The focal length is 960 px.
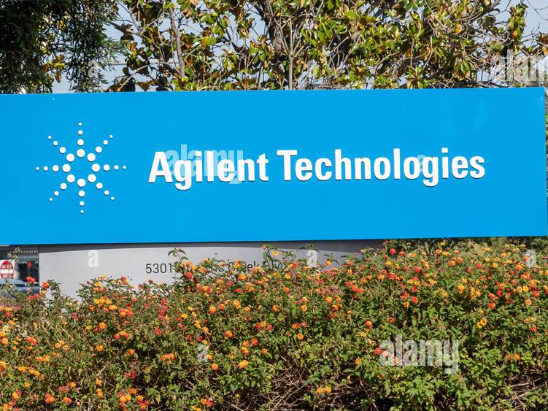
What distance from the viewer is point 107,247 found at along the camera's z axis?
12.3m

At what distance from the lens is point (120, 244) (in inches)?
484

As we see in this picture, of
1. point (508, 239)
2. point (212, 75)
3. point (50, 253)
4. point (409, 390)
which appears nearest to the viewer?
point (409, 390)

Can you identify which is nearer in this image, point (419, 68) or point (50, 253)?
point (50, 253)

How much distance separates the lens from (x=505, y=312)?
8.30 m

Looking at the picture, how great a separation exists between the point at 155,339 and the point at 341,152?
5.45 m

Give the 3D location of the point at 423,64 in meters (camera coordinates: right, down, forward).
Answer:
(2.82, -2.66, 18.41)

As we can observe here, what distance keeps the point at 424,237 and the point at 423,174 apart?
0.83 m

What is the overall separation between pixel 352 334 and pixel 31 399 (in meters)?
2.68

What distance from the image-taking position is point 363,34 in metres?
17.9

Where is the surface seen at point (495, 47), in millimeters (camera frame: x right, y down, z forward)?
(4287, -3057, 18984)

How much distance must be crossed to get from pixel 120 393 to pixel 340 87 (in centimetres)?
1147

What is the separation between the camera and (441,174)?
507 inches

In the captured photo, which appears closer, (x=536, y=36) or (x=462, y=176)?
(x=462, y=176)

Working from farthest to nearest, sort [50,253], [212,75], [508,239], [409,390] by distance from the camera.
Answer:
[508,239] → [212,75] → [50,253] → [409,390]

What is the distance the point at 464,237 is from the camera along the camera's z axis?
13243mm

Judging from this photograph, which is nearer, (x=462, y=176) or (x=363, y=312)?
(x=363, y=312)

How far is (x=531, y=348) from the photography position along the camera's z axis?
8119 mm

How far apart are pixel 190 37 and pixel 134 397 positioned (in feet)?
38.1

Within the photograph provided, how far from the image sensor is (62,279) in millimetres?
12208

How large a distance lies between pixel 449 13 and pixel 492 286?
10.7 meters

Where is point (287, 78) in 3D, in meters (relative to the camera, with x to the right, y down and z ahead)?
(0.25, -2.45, 18.58)

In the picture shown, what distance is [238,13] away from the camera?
18.0 metres
